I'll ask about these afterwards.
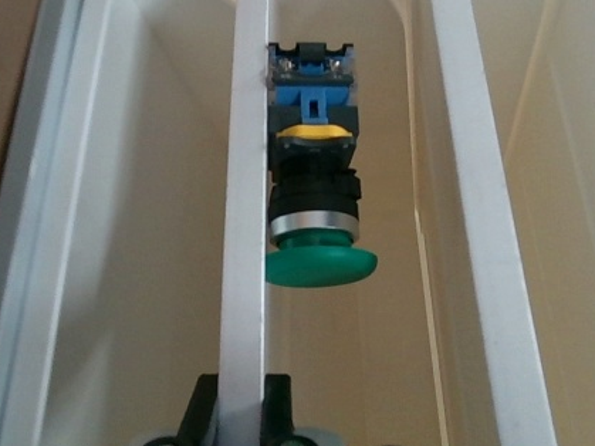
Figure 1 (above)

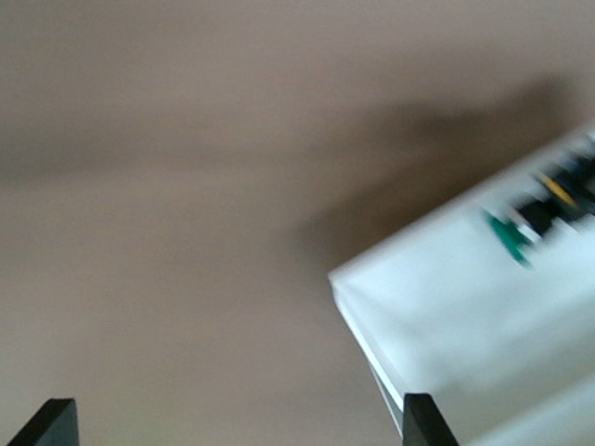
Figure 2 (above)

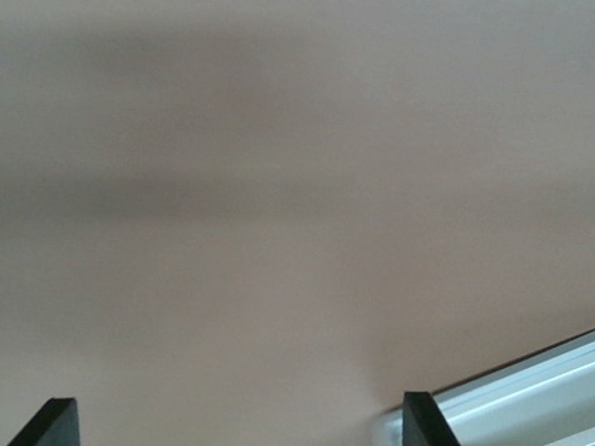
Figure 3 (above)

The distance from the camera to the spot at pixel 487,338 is 462 millimetres.
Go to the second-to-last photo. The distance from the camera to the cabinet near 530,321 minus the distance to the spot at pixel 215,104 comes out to 71 millimetres.
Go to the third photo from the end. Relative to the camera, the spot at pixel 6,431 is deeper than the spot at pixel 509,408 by 20 millimetres.
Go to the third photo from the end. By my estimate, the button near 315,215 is 164 millimetres from the camera.
